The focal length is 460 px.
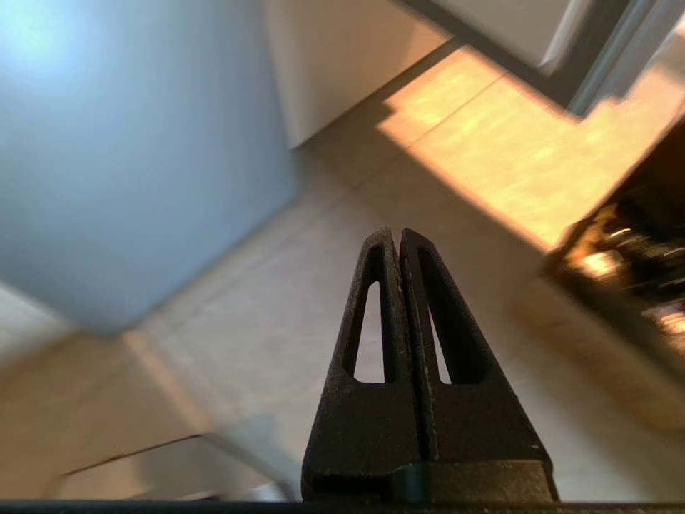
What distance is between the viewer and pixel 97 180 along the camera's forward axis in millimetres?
793

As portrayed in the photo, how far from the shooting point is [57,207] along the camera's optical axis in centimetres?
77.5

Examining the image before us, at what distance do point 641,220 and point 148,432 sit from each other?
4.240 ft

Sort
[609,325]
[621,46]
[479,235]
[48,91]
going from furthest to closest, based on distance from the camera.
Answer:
1. [479,235]
2. [609,325]
3. [48,91]
4. [621,46]

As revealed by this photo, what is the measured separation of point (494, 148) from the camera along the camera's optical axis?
1406 millimetres

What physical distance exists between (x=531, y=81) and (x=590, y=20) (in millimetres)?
78

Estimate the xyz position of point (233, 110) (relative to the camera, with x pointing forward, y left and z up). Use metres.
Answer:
(0.903, 0.209, 0.283)

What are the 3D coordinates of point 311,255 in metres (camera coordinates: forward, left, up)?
(1.265, 0.084, 0.005)

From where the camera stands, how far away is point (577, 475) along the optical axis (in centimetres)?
100.7

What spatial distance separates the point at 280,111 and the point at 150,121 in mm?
299

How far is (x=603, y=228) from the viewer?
113.4cm

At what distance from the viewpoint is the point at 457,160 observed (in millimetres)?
1390

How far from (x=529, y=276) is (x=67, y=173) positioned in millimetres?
1056

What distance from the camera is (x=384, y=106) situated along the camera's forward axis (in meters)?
1.488

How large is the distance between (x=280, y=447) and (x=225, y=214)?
551mm

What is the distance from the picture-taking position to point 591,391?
1083 millimetres

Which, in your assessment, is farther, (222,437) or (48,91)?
(222,437)

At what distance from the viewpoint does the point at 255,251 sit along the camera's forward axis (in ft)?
4.181

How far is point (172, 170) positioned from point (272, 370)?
0.522 meters

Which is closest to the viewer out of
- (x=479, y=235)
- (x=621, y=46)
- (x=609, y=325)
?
(x=621, y=46)

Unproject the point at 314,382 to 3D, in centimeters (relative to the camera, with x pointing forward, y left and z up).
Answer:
(111.5, 6.7, -29.6)

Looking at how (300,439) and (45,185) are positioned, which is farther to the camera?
(300,439)

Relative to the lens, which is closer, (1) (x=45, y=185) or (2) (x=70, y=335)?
(1) (x=45, y=185)
